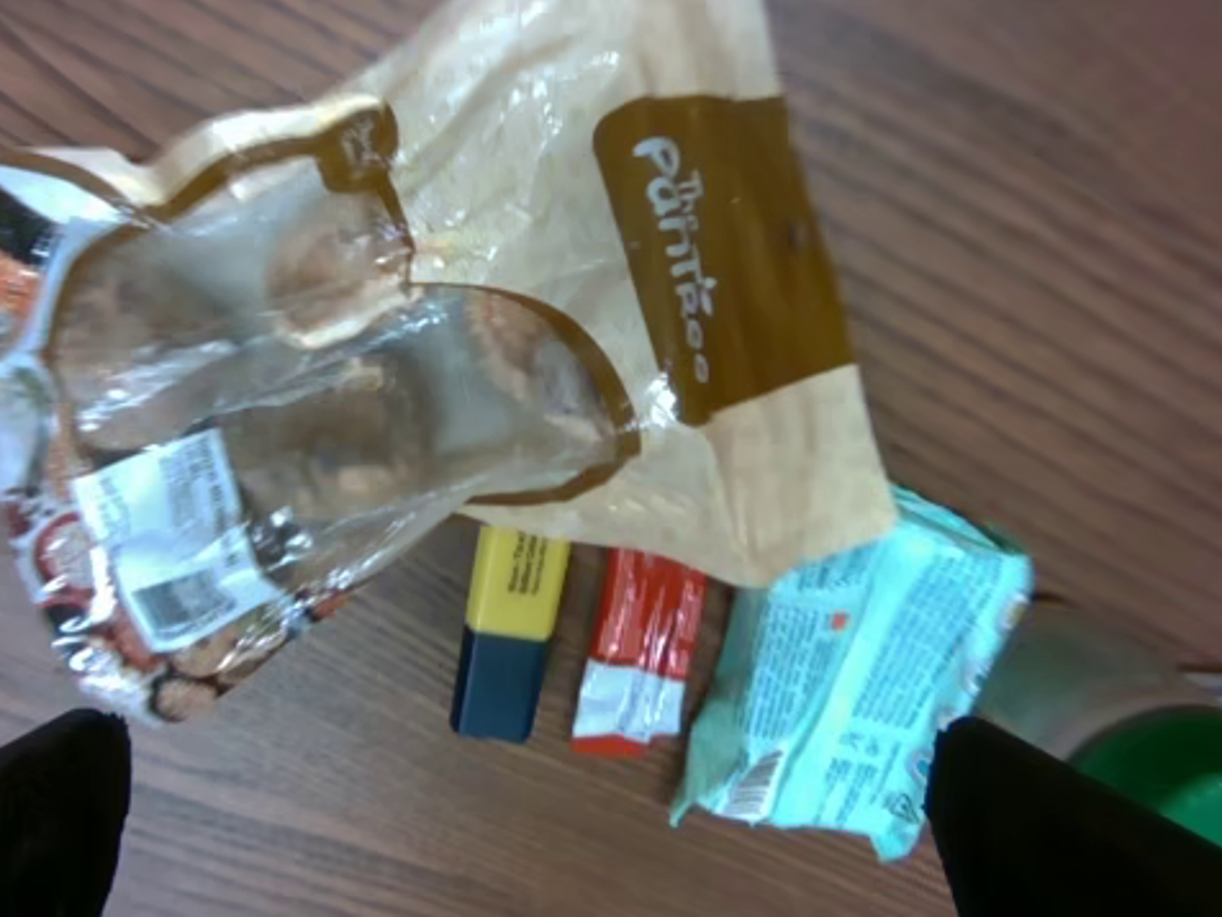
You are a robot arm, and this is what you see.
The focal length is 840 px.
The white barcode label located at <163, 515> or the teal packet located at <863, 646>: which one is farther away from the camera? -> The teal packet lies farther out.
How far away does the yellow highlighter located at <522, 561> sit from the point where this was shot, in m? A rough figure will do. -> The yellow highlighter located at <522, 561> sits about 0.22 m away.
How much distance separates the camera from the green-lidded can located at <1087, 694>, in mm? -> I'd estimate 206 mm.
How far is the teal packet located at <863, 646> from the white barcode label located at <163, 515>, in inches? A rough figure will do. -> ~7 in
